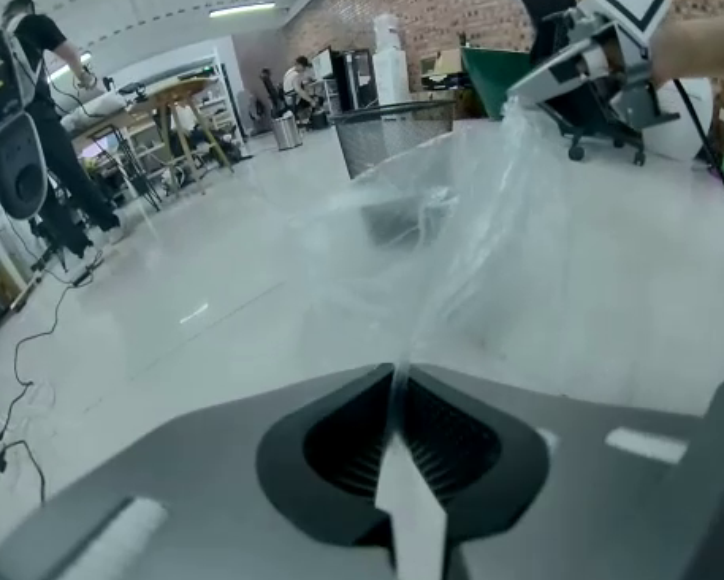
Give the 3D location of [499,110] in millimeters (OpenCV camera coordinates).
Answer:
(1041, -1377, 1328)

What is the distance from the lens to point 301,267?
0.517m

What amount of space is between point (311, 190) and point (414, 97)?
7.099 feet

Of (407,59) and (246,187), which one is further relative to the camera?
(407,59)

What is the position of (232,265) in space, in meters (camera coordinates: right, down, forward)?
(-0.336, -0.056, 0.592)

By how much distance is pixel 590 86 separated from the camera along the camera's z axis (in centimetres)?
11.9

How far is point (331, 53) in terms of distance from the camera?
2527mm

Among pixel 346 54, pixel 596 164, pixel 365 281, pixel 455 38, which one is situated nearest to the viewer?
pixel 365 281

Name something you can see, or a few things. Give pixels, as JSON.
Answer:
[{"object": "bag", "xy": [453, 230]}, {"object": "film", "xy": [493, 222]}]

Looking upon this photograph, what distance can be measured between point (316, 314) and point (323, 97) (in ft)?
13.695

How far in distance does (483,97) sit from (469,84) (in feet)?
1.730

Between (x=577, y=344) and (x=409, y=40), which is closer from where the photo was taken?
(x=577, y=344)

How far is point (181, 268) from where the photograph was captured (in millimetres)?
657

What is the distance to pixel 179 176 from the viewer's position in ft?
6.169

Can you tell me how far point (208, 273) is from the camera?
59.2 cm

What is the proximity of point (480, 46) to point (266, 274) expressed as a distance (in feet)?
9.168

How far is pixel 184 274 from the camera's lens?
62.1 cm

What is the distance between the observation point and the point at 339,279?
1.507 feet
